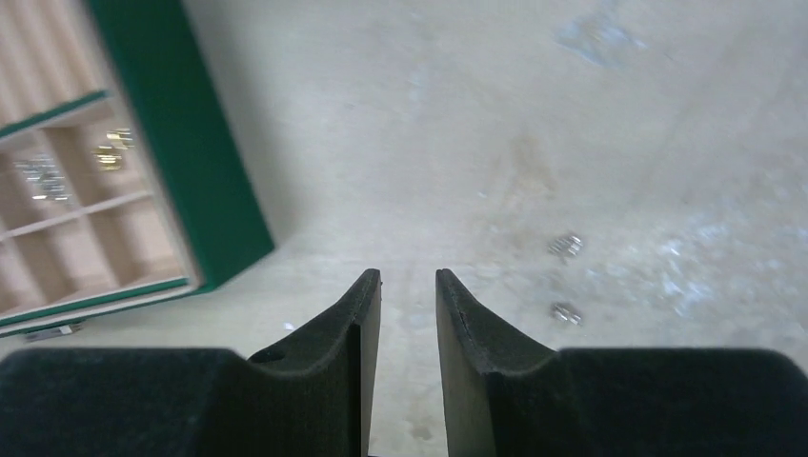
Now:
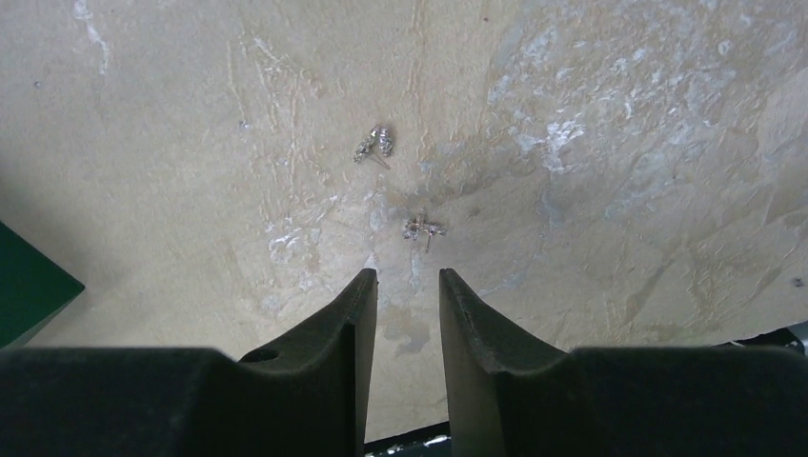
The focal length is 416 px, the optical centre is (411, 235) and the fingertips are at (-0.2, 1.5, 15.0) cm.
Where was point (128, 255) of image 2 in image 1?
[328, 241]
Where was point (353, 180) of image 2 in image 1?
[536, 262]
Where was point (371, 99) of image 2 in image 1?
[579, 216]
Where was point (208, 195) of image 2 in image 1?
[422, 226]
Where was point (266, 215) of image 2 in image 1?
[455, 257]
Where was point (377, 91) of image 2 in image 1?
[587, 214]
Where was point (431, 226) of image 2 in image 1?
[574, 316]
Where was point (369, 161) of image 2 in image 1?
[555, 254]
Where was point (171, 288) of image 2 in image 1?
[344, 277]
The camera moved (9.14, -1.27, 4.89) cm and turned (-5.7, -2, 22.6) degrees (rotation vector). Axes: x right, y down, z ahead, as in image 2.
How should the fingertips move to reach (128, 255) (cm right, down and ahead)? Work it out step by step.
Same point in image 1: (328, 241)
Lens distortion: small
Without the rotation = (328, 241) rotated by (5.7, 2, -22.6) degrees = (343, 229)
Disparity in x = 343 - 128 = 215 px
Pixels from centre = 343 - 411 = -68 px
Depth = (focal length · move right - pixels from centre · move ahead) / disparity = (416 · 9.14 - (-68) · 4.89) / 215 = (3802.24 - (-332.52)) / 215 = 4134.76 / 215 = 19.2 cm
Right of the camera ≈ -13.3 cm
Down from the camera ≈ 0.9 cm
From the fingertips = (right, down, depth) - fingertips = (-13.3, 0.9, 19.2) - (-0.2, 1.5, 15.0) = (-13.1, -0.6, 4.2) cm
Between the fingers? no
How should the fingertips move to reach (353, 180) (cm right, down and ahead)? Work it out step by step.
Same point in image 1: (536, 262)
Lens distortion: small
Without the rotation = (536, 262) rotated by (5.7, 2, -22.6) degrees = (545, 168)
Disparity in x = 545 - 353 = 192 px
Pixels from centre = 545 - 411 = 134 px
Depth = (focal length · move right - pixels from centre · move ahead) / disparity = (416 · 9.14 - 134 · 4.89) / 192 = (3802.24 - 655.26) / 192 = 3146.98 / 192 = 16.4 cm
Right of the camera = (x - centre x) · depth / focal length = (353 - 411) · 16.4 / 416 = -2.3 cm
Down from the camera = (y - centre y) · depth / focal length = (180 - 235) · 16.4 / 416 = -2.2 cm
From the fingertips = (right, down, depth) - fingertips = (-2.3, -2.2, 16.4) - (-0.2, 1.5, 15.0) = (-2.1, -3.7, 1.4) cm
Between the fingers? no
